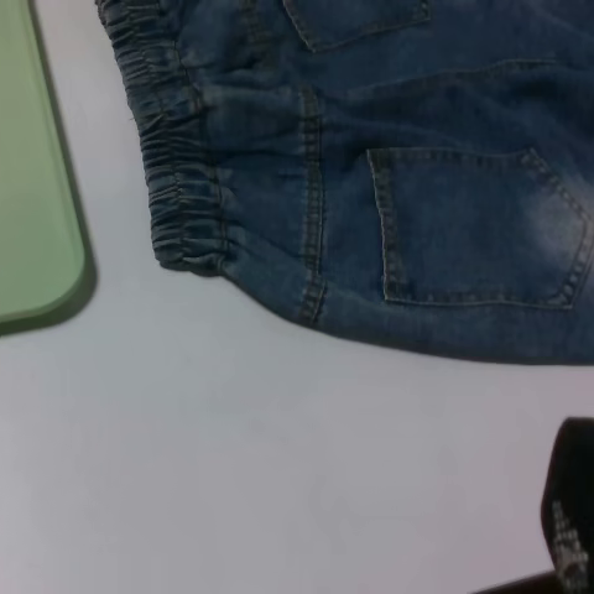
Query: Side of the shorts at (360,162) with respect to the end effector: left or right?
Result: right
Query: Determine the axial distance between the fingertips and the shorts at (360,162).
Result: 35.8 cm
